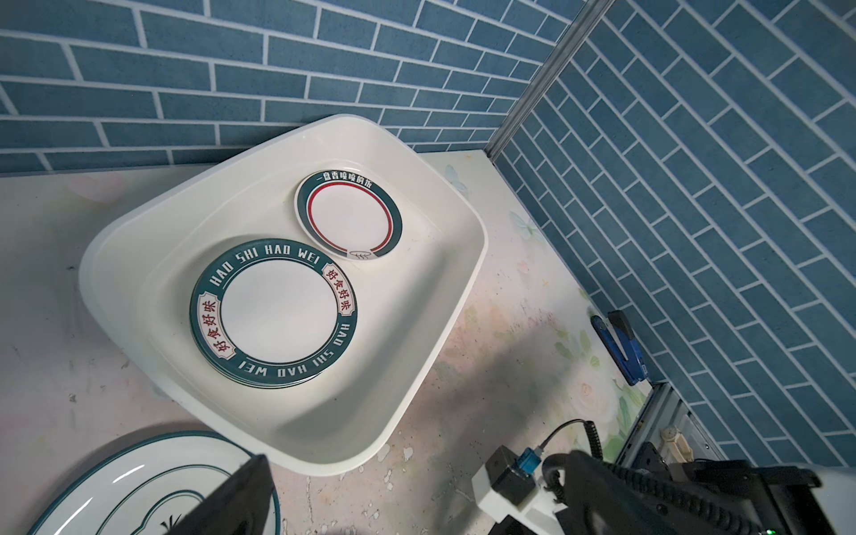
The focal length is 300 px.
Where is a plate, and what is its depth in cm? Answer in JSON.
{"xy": [349, 216], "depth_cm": 50.7}
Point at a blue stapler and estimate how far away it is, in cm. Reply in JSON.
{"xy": [628, 359], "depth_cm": 65.6}
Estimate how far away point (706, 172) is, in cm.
58.0
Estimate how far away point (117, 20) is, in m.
0.299
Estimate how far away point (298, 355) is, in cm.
35.6
